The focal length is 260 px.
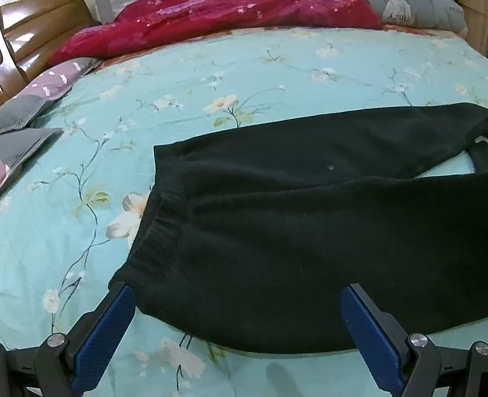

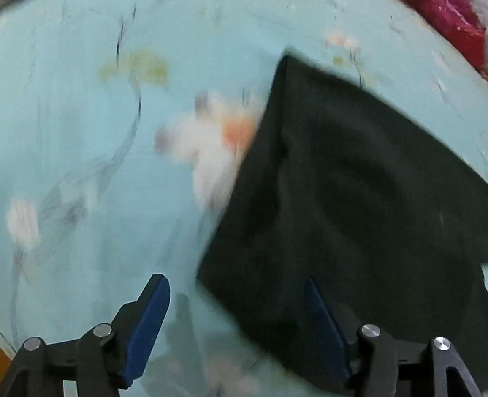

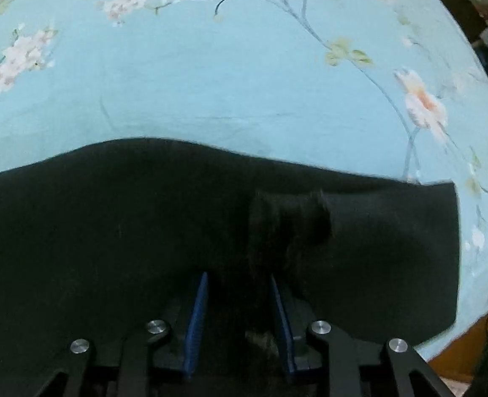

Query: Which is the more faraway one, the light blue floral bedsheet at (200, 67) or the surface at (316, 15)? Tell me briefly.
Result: The surface at (316, 15) is farther.
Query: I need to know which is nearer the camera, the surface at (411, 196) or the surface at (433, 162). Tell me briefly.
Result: The surface at (411, 196), I think.
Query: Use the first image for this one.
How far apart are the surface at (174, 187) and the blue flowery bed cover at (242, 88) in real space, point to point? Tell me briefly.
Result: Roughly 11.4 inches.
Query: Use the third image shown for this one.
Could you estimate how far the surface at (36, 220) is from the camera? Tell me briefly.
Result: Its depth is about 4.1 inches.
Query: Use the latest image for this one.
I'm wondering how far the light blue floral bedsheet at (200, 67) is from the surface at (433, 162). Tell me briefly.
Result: Roughly 9.8 inches in a straight line.
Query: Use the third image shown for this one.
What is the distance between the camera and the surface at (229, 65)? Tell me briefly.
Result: The camera is 6.8 inches from the surface at (229, 65).
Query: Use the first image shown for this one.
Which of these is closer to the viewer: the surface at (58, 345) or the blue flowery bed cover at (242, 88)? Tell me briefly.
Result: The surface at (58, 345) is the nearer one.
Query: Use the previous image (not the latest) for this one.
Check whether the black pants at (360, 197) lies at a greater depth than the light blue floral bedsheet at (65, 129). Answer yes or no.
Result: Yes.
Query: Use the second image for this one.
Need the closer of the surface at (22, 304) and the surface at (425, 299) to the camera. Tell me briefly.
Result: Looks like the surface at (22, 304).
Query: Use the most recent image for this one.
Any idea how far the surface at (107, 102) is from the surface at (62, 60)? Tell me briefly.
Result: Around 2.3 inches.
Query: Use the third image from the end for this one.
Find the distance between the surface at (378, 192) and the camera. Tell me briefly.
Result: I'd estimate 9.5 inches.
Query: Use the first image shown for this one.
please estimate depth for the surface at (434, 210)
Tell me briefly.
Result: Roughly 8.4 inches.
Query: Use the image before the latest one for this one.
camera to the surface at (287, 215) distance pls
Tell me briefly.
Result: The camera is 6.8 inches from the surface at (287, 215).
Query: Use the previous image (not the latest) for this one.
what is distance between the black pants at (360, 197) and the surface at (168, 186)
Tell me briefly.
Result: I get 5.8 inches.
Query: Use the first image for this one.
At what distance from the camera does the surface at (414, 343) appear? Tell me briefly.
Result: Looks like 2.5 inches.
